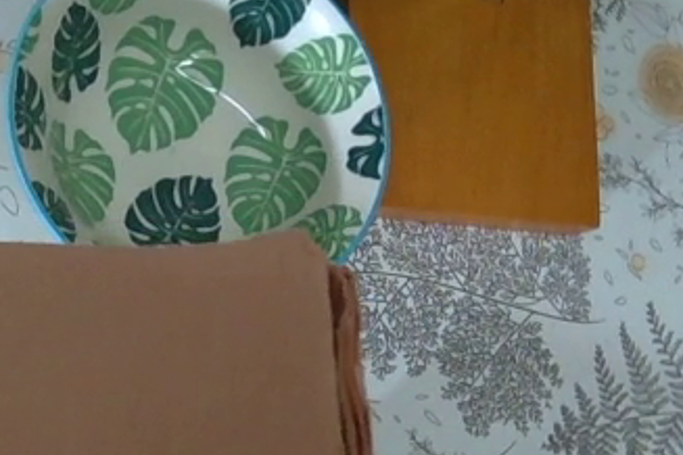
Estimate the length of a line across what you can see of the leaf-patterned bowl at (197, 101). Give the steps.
Real size ≈ 11.9 cm
Edges: (12, 78), (383, 103)
Size in pixels = √((383 - 12)² + (103 - 78)²) = 372 px
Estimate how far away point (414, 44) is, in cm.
32.6
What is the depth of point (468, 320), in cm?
34.0
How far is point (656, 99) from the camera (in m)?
0.391
